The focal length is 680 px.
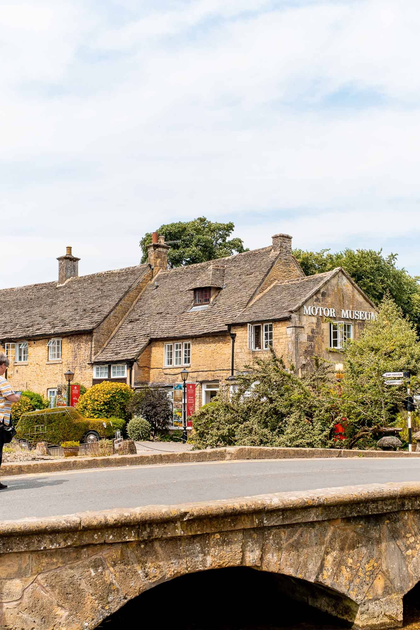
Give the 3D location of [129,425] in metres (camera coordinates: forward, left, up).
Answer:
(31.00, 3.69, -5.08)

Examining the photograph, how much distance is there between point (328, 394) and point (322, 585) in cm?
1442

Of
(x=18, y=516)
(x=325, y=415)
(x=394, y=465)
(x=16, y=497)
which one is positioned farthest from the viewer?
(x=325, y=415)

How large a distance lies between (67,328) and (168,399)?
9.33 metres

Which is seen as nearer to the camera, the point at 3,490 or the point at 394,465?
the point at 3,490

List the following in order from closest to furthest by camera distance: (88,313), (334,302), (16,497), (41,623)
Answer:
1. (41,623)
2. (16,497)
3. (334,302)
4. (88,313)

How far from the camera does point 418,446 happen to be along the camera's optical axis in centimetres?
2117

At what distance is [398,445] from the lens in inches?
832

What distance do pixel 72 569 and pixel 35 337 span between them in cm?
3568

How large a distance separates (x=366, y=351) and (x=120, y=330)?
1621cm

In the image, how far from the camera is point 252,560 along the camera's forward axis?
242 inches

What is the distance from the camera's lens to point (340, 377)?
85.3 ft

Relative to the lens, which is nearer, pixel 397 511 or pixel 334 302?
pixel 397 511

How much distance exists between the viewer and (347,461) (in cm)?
1498

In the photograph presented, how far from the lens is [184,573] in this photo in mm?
5812

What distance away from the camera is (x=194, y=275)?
38.6 meters

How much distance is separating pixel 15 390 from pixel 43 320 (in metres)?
4.50

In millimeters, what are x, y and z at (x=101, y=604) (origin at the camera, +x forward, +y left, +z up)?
(5383, 863, -2302)

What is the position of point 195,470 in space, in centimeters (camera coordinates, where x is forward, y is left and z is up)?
(1182, 25, -272)

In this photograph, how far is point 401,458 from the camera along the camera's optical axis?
17500 mm

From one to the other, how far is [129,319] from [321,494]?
32.9 meters

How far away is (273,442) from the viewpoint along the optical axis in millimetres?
19484

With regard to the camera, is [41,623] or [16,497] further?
[16,497]
